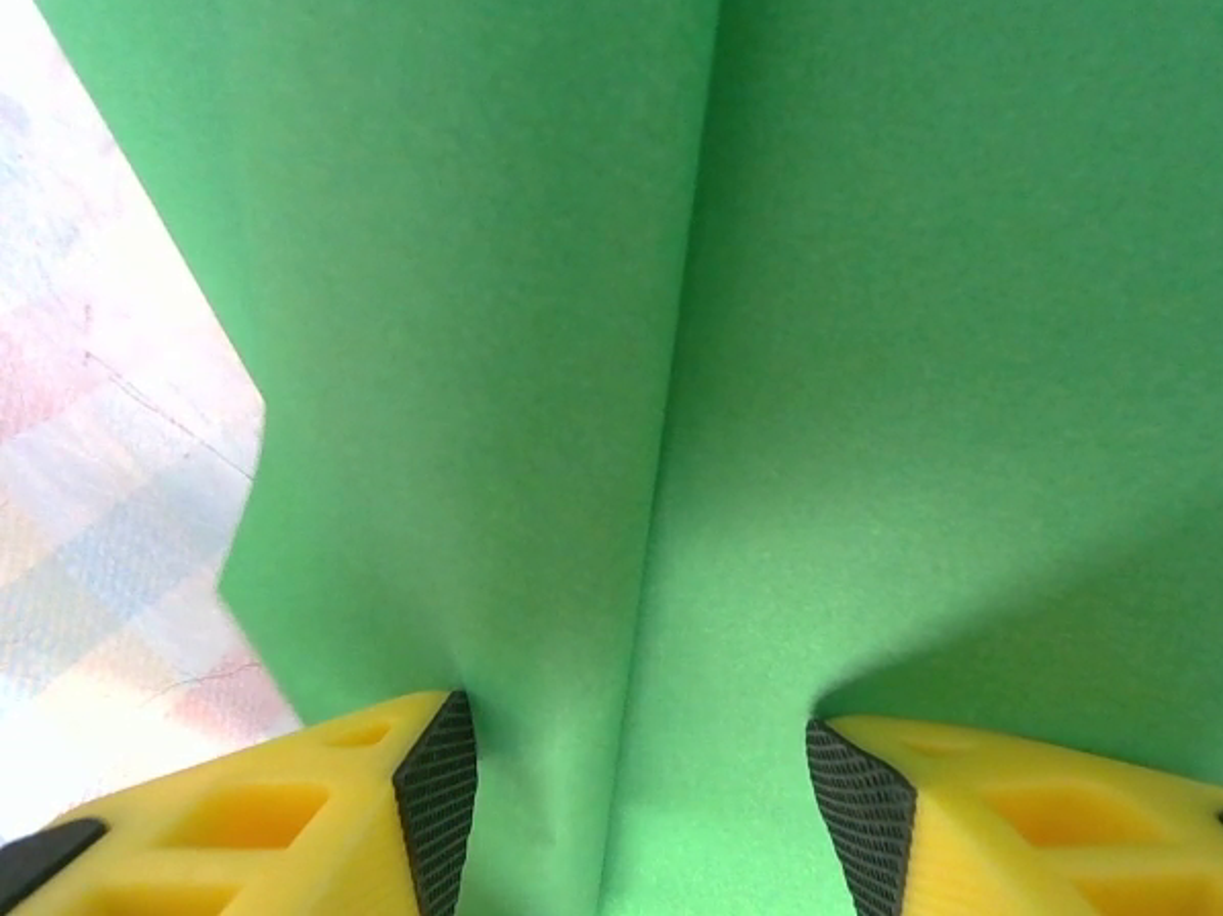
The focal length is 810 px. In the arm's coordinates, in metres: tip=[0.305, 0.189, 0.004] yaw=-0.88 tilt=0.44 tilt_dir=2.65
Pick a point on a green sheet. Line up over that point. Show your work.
Green sheet: pixel (929, 324)
Where the gripper would land: (657, 731)
Gap right in the picture ≈ 0.019 m
Gap up in the picture ≈ 0.054 m
Picture right, in the arm's axes = (cos(yaw), sin(yaw)) = (cos(-0.88), sin(-0.88)) = (0.637, -0.771)
Picture up, in the arm's axes = (-sin(yaw), cos(yaw)) = (0.771, 0.637)
Move = gap right × picture right + gap up × picture up = 0.019 × (0.637, -0.771) + 0.054 × (0.771, 0.637) = (0.054, 0.020) m
Target = tip + move = (0.305, 0.189) + (0.054, 0.020) = (0.359, 0.209) m
Length of the move = √(0.054² + 0.020²) = 0.058 m
Lined up before moving (within 0.02 m)? 0.058 ≥ 0.02, so no
